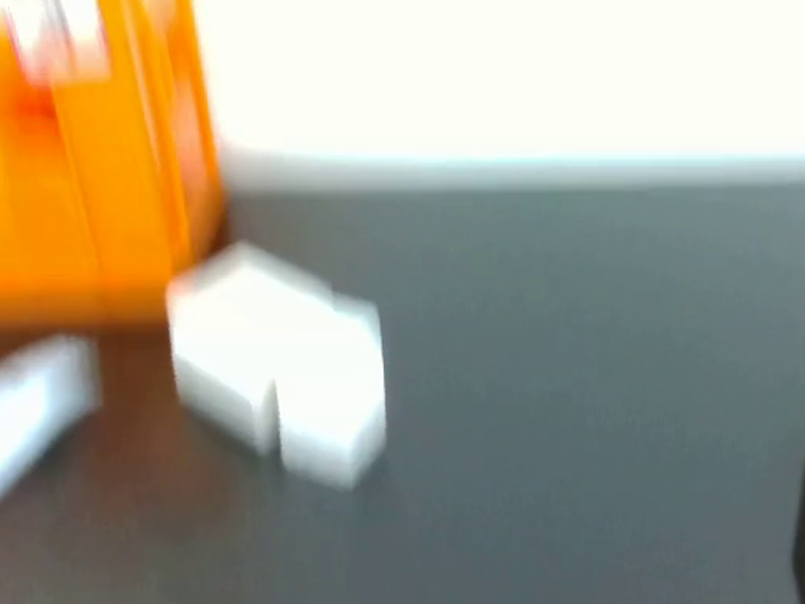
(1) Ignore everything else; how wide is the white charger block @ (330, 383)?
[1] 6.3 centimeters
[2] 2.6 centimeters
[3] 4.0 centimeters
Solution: [3]
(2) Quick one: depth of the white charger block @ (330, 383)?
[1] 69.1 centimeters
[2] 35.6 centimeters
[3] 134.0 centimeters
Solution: [2]
